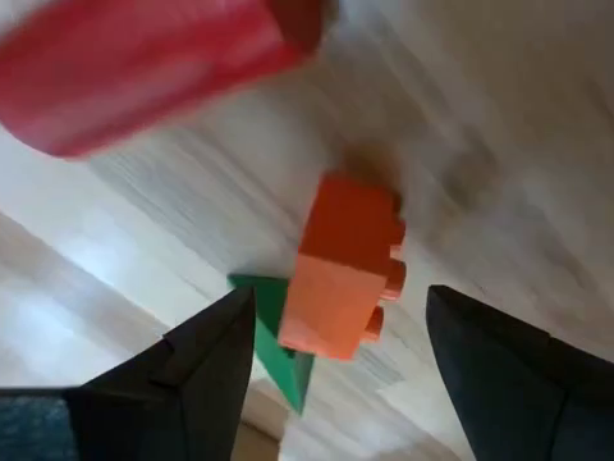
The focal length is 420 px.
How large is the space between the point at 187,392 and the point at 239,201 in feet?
0.215

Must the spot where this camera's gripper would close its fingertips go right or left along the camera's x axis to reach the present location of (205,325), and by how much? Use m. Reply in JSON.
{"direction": "left", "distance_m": 0.028}

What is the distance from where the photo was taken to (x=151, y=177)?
0.386ft

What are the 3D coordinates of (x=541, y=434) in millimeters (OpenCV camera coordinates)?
(36, 31, 63)

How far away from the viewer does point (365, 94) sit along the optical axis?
3.65 inches

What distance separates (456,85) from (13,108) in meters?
0.089

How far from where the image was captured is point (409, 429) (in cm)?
18.0

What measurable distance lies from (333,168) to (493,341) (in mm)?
55

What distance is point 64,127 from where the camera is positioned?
8.1cm

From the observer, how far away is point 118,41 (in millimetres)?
68

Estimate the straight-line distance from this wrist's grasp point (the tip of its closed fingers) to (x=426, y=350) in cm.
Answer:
5.3

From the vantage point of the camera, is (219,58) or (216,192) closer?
(219,58)

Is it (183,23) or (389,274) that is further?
(389,274)

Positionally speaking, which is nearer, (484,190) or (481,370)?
(481,370)

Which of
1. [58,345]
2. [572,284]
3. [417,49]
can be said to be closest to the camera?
[417,49]

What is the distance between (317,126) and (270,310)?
2.24 inches

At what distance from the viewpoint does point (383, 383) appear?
162mm

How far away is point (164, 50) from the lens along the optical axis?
69 mm

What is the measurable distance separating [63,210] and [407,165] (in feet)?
0.355

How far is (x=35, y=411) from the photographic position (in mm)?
35

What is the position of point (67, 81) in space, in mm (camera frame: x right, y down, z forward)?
(-43, -27, 74)

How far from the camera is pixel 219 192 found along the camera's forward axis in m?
0.117

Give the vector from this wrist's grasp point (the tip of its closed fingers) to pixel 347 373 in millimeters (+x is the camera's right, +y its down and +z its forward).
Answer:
(7, 36, 52)

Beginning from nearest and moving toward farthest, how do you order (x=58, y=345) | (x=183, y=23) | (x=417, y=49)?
(x=183, y=23) < (x=417, y=49) < (x=58, y=345)

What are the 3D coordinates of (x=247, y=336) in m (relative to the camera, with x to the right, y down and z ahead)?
(-0.014, 0.024, 0.094)

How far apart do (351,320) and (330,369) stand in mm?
74

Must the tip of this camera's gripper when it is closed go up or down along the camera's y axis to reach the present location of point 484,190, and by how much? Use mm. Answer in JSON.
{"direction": "up", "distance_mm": 30}
